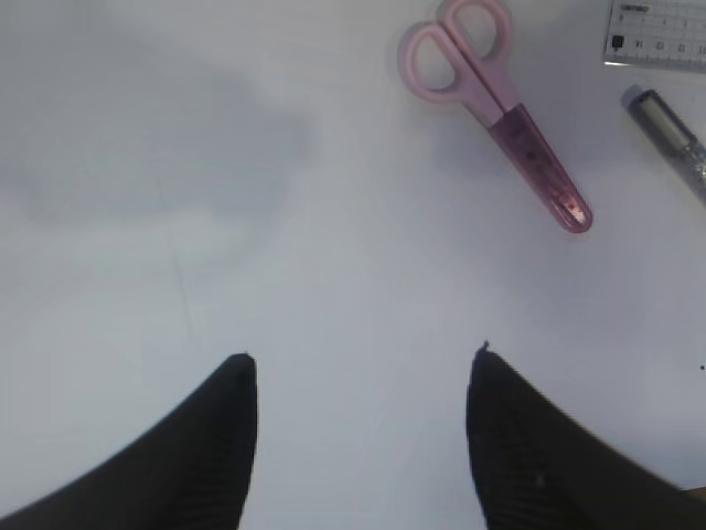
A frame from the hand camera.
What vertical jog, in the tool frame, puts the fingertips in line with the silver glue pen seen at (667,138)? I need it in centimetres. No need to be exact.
Move 3 centimetres up.
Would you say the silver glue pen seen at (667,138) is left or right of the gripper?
I'm going with right.
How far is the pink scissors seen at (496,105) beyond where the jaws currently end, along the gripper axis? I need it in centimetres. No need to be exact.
Still 15 centimetres.
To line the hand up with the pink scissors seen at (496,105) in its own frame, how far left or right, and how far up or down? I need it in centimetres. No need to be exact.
Shift 6 centimetres right and 4 centimetres up.
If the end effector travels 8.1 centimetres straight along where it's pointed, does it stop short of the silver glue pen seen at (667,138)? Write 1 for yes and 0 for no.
1
